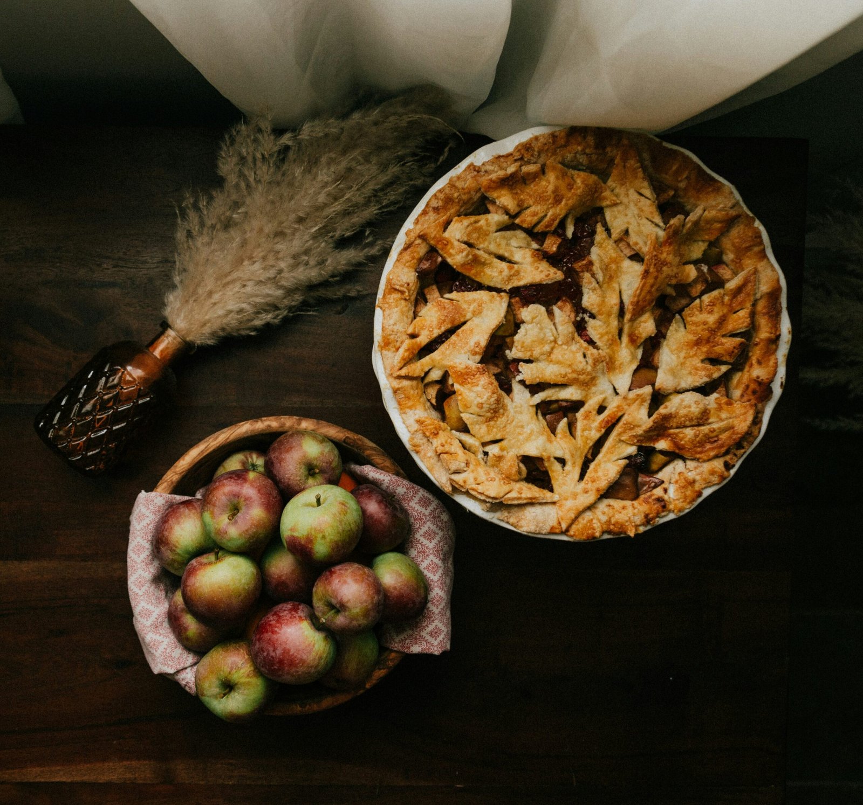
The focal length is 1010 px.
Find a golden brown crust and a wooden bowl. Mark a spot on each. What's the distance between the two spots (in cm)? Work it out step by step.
Golden brown crust: at (606, 355), depth: about 70.8 cm
Wooden bowl: at (261, 439), depth: about 73.1 cm
Difference in the image plane: about 25.3 cm
Depth difference = 73.1 - 70.8 = 2.3 cm
Straight-line distance = sqrt(difference in the image plane^2 + depth difference^2) = sqrt(25.3^2 + 2.3^2) = 25.4 cm
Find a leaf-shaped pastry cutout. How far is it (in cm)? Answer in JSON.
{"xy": [608, 309], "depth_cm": 70.5}
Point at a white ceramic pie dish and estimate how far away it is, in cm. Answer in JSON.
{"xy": [399, 243], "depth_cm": 70.0}
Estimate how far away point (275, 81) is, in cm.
71.4
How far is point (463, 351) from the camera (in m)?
0.697
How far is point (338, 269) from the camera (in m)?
0.766
